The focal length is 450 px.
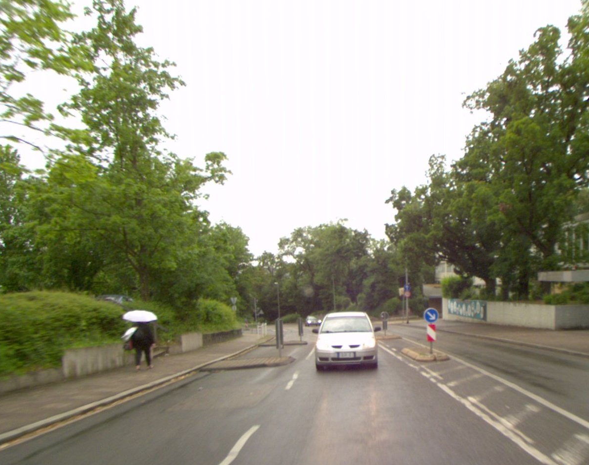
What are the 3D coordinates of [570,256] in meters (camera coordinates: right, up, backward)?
(15.54, -1.16, -23.31)

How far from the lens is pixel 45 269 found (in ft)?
145

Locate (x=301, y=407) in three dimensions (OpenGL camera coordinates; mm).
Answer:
(155, -3034, -7496)

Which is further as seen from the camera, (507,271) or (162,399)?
(507,271)

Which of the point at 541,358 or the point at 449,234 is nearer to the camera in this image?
the point at 541,358

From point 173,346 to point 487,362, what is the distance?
40.5ft

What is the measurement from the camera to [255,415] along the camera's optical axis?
24.1 feet

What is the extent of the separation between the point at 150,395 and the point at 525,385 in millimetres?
8147

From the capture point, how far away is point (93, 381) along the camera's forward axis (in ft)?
39.3

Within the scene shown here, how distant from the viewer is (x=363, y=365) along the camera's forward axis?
1094 cm

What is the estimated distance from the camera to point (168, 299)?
22019mm

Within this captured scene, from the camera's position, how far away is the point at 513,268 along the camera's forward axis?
1061 inches

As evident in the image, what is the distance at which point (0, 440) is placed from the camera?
6551 mm

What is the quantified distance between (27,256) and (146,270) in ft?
82.2

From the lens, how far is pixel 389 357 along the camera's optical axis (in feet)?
47.1

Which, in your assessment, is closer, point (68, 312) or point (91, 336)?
point (68, 312)

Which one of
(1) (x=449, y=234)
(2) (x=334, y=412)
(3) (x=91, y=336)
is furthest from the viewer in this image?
(1) (x=449, y=234)

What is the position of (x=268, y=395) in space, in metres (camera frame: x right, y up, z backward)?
(-0.48, -3.33, -8.99)

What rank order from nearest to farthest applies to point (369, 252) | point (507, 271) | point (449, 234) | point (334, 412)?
point (334, 412), point (507, 271), point (449, 234), point (369, 252)

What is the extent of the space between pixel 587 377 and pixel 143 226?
56.8 ft

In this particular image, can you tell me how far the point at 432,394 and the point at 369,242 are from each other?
5329cm

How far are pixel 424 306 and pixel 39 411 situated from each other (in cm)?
6037

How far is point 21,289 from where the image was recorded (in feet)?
158
